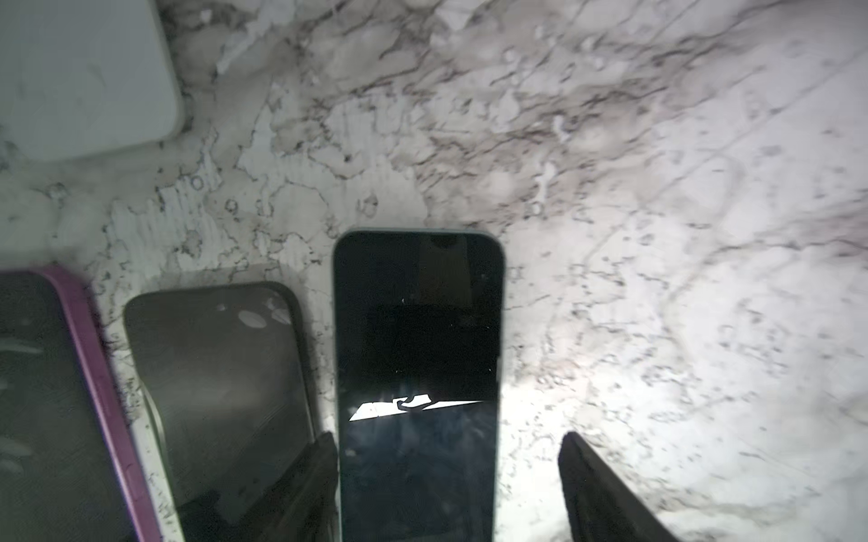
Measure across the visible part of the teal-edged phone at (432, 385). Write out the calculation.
Physical size ≈ 6.9 cm
Edges: (337, 385), (499, 385)
Apparent size = 499 - 337 = 162 px
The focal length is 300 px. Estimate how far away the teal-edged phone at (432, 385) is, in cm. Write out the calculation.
Depth = focal length * physical size / apparent size = 300 * 6.9 / 162 = 12.8 cm
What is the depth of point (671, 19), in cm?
11.5
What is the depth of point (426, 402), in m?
0.13
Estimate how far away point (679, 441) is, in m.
0.14
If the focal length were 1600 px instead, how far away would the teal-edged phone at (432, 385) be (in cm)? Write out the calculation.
Depth = focal length * physical size / apparent size = 1600 * 6.9 / 162 = 68.1 cm
